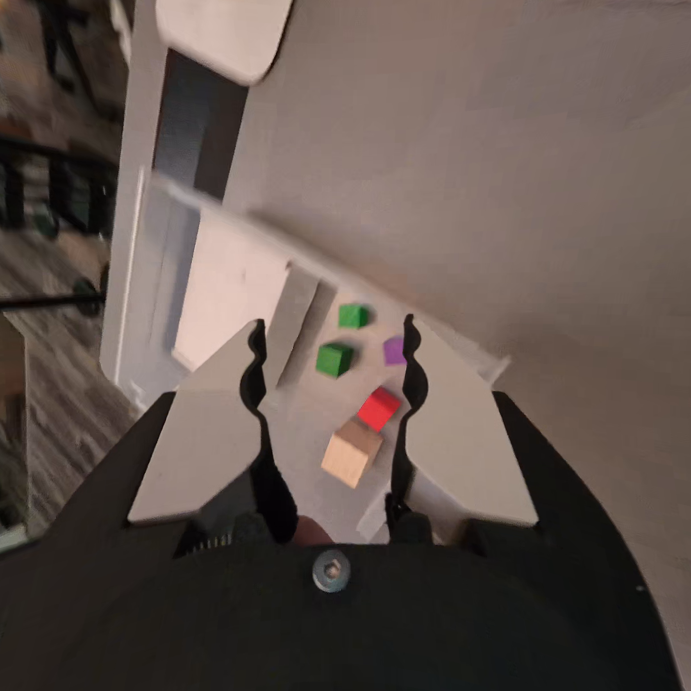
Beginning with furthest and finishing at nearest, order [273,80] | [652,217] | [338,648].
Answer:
[273,80], [652,217], [338,648]

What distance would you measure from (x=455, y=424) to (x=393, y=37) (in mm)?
290

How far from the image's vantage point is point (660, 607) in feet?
0.760

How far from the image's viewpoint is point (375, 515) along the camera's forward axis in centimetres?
27.6

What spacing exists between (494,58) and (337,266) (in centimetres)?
17.4

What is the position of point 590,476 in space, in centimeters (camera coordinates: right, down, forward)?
(17.8, 9.7, 23.6)

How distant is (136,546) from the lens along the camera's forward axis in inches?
2.11

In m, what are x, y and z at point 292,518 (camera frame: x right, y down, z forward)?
(-0.024, 0.078, 0.139)

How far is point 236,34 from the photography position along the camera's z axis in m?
0.287

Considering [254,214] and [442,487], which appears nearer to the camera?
[442,487]

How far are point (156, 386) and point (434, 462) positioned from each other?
33.9 cm

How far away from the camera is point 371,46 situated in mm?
244

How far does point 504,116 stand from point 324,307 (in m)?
0.193

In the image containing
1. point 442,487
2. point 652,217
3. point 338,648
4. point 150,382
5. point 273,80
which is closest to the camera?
point 338,648

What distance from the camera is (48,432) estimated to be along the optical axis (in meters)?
2.601

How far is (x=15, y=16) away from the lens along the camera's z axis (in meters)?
1.652

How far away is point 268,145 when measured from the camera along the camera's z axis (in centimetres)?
29.9

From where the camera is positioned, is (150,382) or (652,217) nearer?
(652,217)

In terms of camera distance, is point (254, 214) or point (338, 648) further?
point (254, 214)

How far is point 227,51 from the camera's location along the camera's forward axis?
0.963ft

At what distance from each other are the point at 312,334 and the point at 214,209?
5.53 inches

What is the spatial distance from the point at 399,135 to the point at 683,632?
417mm

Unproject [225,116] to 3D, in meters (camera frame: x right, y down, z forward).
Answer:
(-0.120, -0.226, 0.314)
